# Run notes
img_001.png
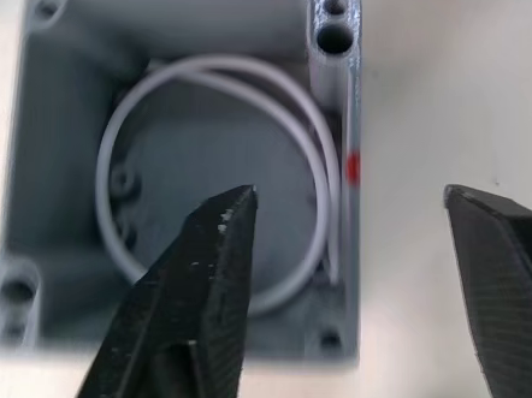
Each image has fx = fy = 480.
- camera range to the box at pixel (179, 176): 124mm.
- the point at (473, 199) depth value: 83mm.
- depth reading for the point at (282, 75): 116mm.
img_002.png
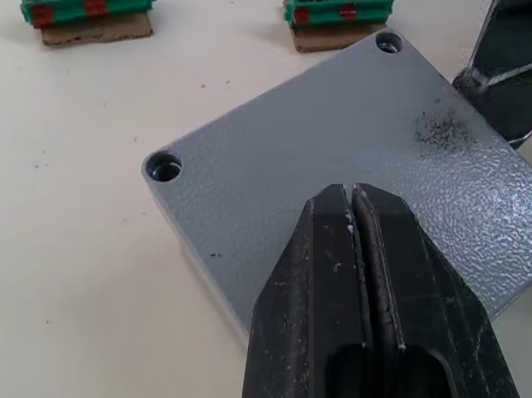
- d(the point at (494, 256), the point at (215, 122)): 71mm.
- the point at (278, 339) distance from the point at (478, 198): 68mm.
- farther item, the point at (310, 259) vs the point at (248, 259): The point at (248, 259).
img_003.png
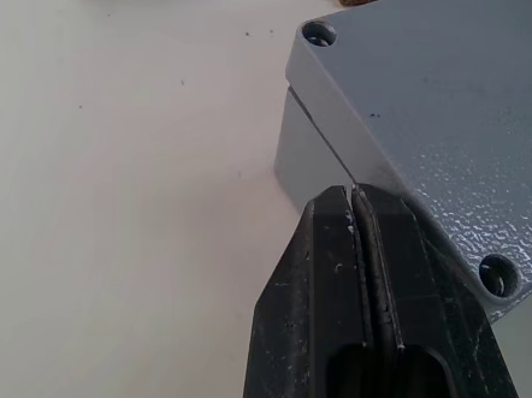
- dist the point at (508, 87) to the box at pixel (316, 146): 47mm.
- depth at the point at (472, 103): 100mm.
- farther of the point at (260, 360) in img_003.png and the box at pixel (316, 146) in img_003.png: The box at pixel (316, 146) in img_003.png.
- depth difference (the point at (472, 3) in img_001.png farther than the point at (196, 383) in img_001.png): 70mm.
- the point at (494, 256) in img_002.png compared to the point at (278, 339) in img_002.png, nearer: The point at (278, 339) in img_002.png.
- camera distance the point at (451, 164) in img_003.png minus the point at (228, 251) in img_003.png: -46mm.
